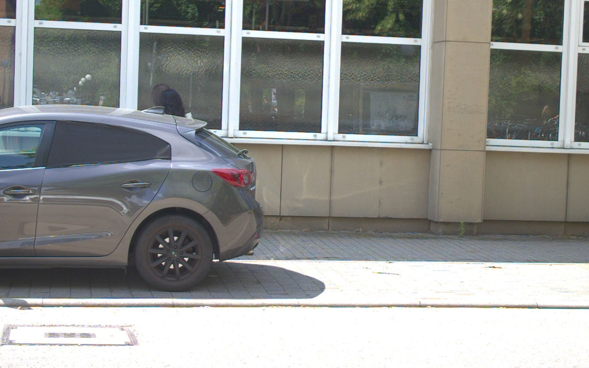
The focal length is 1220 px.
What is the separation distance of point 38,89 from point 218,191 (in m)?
4.46

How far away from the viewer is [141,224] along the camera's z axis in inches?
387

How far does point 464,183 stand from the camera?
14.0m

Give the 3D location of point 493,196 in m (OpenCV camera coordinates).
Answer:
(2.30, 0.14, 14.16)

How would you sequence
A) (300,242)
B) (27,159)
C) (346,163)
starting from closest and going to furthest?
1. (27,159)
2. (300,242)
3. (346,163)

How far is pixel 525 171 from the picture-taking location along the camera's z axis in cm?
1453

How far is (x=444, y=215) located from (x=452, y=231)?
0.73 feet

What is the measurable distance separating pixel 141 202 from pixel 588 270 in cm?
474

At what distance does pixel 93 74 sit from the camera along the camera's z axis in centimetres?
1378

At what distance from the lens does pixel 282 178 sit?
554 inches

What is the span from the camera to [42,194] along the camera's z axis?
968 centimetres

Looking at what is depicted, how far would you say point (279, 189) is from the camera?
46.1 ft

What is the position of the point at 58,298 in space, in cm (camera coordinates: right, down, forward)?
(-187, 90, 965)

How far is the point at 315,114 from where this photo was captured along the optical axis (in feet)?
49.5

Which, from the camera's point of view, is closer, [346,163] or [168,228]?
[168,228]

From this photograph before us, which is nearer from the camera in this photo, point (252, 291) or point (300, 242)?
point (252, 291)

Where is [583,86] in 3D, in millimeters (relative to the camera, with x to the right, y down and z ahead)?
(3476, -1172, 14703)

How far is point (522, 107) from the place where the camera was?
15.8 meters

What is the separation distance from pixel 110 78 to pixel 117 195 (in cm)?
431

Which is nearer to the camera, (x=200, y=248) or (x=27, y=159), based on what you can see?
(x=200, y=248)

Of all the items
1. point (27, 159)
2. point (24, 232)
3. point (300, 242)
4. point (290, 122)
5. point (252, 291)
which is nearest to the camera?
point (24, 232)

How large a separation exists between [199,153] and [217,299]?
3.93ft

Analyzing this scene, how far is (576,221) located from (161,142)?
21.5ft
